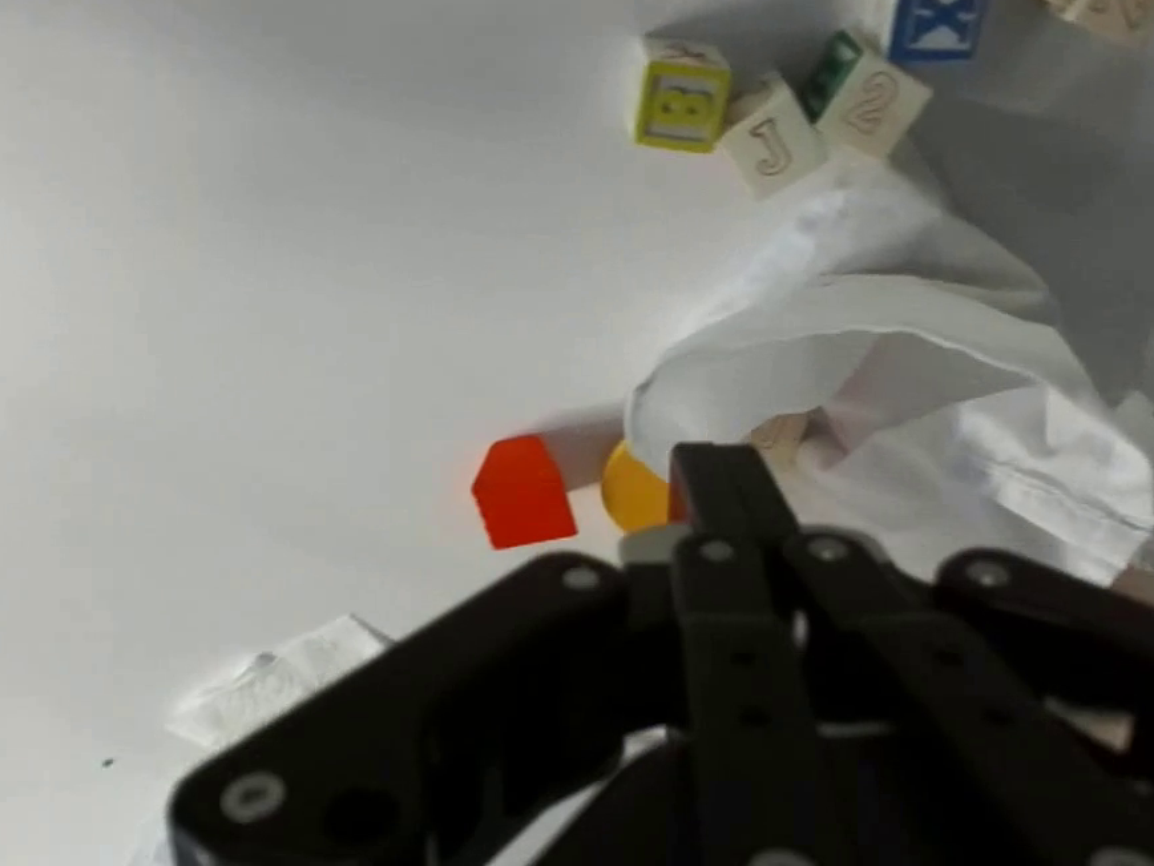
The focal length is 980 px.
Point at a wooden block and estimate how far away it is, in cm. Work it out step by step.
Pixel: (689, 79)
Edges: (678, 149), (689, 42)
Size in pixels = sqrt((689 - 678)**2 + (149 - 42)**2) = 108 px
Physical size ~ 3.7 cm
Distance from the camera = focal length * physical size / size in pixels = 980 * 3.7 / 108 = 33.6 cm
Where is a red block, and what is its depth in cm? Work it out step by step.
Pixel: (523, 511)
Edges: (477, 504), (562, 481)
Size in pixels = sqrt((562 - 477)**2 + (504 - 481)**2) = 88 px
Physical size ~ 3.9 cm
Distance from the camera = focal length * physical size / size in pixels = 980 * 3.9 / 88 = 43.4 cm
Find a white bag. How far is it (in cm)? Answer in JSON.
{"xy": [878, 325], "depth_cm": 31.9}
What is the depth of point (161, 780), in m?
0.616
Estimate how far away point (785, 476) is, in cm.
39.8
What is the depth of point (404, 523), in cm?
49.2
